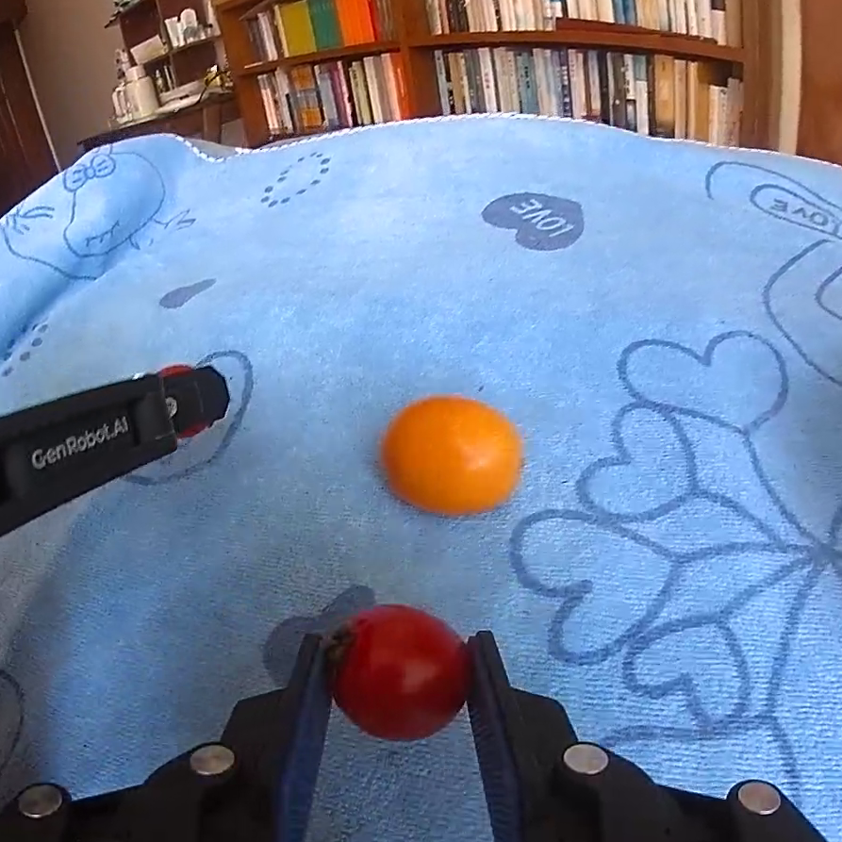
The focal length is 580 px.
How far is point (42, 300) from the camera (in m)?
0.326
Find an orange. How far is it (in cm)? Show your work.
Pixel: (453, 455)
Edges: (380, 455), (521, 455)
Apparent size = 521 − 380 = 141 px
Real size ≈ 4.2 cm
Depth = focal length × real size / apparent size = 580 × 4.2 / 141 = 17.3 cm
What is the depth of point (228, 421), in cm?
23.0
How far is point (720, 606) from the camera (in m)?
0.144
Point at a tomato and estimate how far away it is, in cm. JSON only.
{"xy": [395, 664], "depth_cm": 11.2}
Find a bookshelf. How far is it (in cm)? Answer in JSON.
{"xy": [421, 76], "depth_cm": 112.8}
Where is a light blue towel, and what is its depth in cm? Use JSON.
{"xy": [699, 332], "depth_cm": 21.8}
